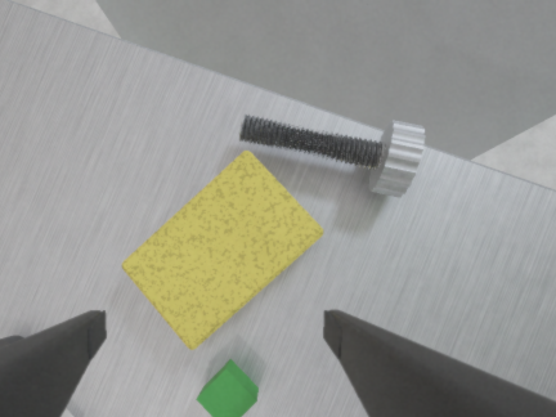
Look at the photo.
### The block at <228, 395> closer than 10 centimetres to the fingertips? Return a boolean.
True

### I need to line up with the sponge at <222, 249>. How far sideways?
Right 0.4 centimetres.

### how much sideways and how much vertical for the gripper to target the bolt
Right 8.7 centimetres; up 7.0 centimetres.

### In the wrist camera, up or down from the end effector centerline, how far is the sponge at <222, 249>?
Up 2.1 centimetres.

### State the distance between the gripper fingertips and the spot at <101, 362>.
11.7 centimetres.

